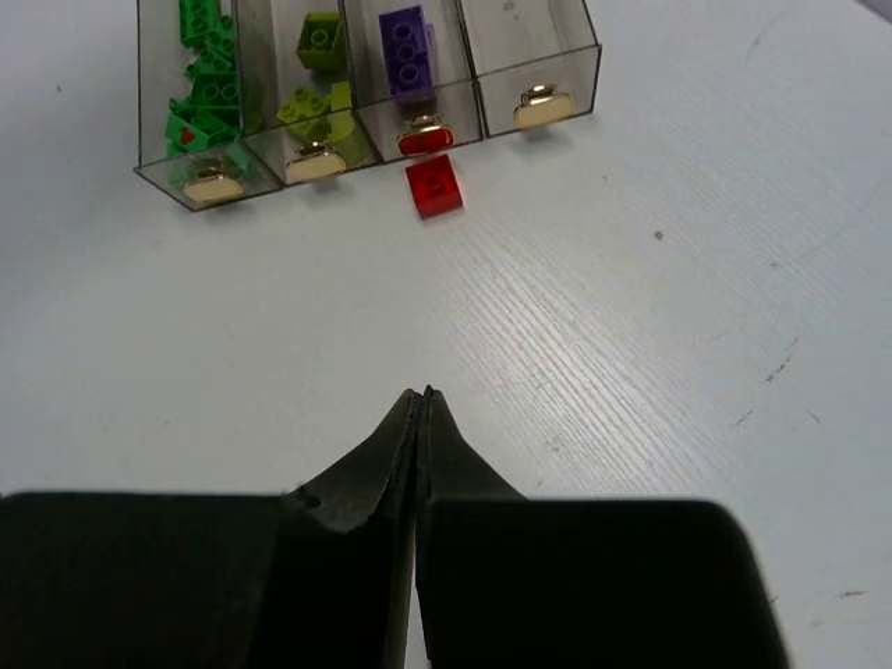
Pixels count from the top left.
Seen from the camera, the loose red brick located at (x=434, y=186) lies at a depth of 0.382 m.
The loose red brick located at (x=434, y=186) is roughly 0.033 m across.
